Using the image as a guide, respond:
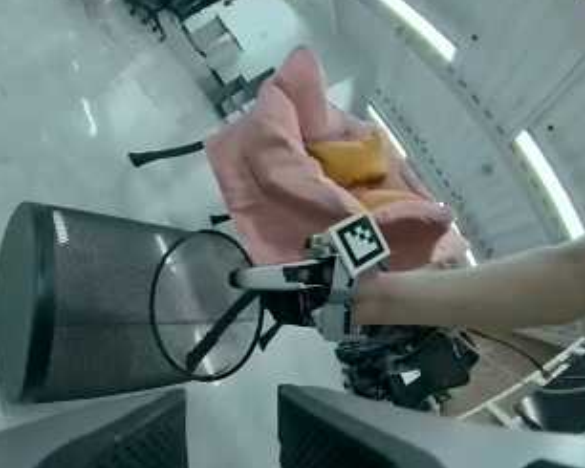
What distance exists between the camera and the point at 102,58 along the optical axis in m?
0.924

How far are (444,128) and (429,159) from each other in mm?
983

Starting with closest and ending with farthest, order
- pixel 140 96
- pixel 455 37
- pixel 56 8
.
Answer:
pixel 56 8, pixel 140 96, pixel 455 37

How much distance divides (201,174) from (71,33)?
0.865m

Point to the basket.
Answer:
(86, 300)

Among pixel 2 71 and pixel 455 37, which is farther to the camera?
pixel 455 37

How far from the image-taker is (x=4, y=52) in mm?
383

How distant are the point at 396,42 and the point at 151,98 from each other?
400.6cm

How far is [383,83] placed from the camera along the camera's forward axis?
197.66 inches

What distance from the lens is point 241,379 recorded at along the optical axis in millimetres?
730

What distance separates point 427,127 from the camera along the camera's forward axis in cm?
460.0

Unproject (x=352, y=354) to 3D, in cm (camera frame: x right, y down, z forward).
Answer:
(63.2, 119.2, 277.8)

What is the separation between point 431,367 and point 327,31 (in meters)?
5.393

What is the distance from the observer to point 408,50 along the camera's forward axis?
3.757 m

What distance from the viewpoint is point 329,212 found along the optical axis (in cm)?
53.2

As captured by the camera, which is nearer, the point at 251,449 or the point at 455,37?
the point at 251,449

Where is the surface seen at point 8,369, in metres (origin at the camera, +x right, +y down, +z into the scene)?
(-0.265, 0.130, 0.175)

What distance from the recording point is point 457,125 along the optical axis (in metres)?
3.826
